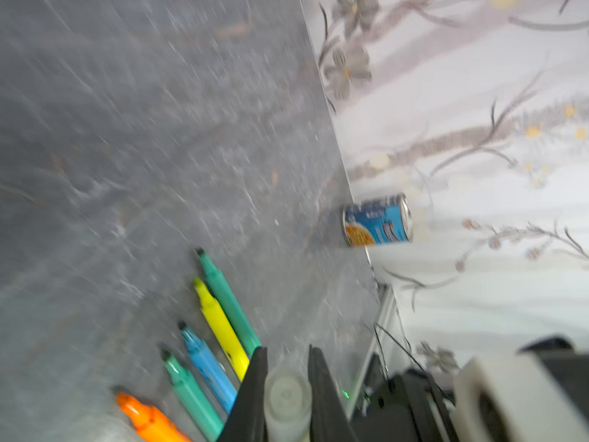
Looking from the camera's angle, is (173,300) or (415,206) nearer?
(173,300)

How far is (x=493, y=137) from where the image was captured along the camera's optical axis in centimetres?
47.7

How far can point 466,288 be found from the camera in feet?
1.953

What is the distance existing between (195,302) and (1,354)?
11.0cm

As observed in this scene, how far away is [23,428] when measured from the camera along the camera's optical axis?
0.411 feet

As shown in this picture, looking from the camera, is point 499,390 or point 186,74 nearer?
point 499,390

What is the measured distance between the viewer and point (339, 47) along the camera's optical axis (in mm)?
550

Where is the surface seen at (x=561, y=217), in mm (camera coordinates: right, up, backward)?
(495, 6, -469)

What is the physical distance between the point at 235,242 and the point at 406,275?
1.778ft

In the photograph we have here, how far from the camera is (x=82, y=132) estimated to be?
163 millimetres

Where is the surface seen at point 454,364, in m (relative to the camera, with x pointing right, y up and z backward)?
(0.429, -0.361, -0.679)

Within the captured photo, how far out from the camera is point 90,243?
6.23 inches

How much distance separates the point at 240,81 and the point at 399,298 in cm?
63.2

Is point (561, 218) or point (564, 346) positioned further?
point (561, 218)

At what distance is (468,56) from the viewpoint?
455mm

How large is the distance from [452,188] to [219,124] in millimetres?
502

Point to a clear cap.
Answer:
(287, 398)

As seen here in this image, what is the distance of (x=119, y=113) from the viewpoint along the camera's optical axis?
0.601 ft
